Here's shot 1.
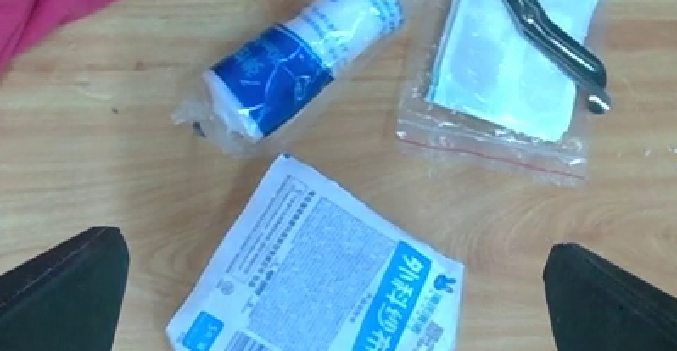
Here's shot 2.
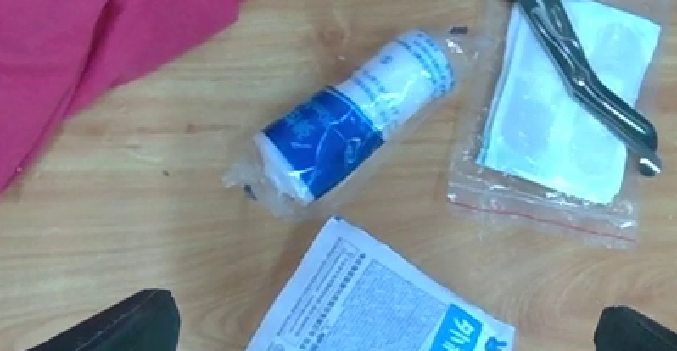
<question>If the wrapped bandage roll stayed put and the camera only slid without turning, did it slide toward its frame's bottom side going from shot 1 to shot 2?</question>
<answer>No</answer>
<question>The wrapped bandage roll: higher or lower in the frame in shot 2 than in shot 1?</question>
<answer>Lower</answer>
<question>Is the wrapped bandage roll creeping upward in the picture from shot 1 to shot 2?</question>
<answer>No</answer>
